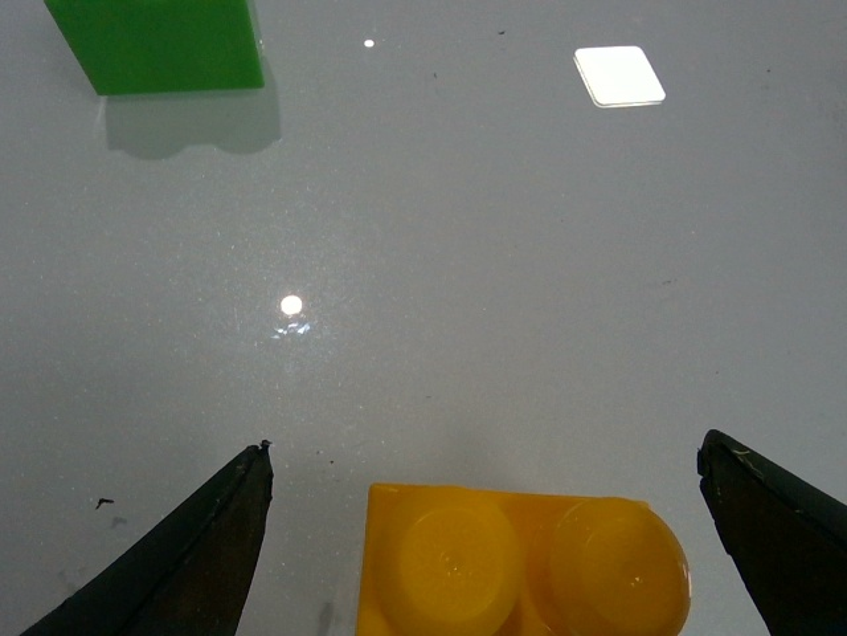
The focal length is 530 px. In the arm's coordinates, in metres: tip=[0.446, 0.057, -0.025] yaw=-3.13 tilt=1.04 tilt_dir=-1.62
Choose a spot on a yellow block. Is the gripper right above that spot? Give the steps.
Yellow block: pixel (527, 563)
Going straight down, the gripper lands at: (430, 497)
Error right in the picture ≈ 0.013 m
Error up in the picture ≈ -0.022 m
Picture right, in the arm's axes = (cos(yaw), sin(yaw)) = (cos(-3.13), sin(-3.13)) = (-1.000, -0.012)
Picture up, in the arm's axes = (-sin(yaw), cos(yaw)) = (0.012, -1.000)
Move = error right · picture right + error up · picture up = 0.013 · (-1.000, -0.012) + (-0.022) · (0.012, -1.000) = (-0.013, 0.022) m
Target = tip + move = (0.446, 0.057) + (-0.013, 0.022) = (0.433, 0.079) m
Distance to move = √((-0.013)² + 0.022²) = 0.026 m
Lined up (within 0.02 m)? 0.026 ≥ 0.02, so no
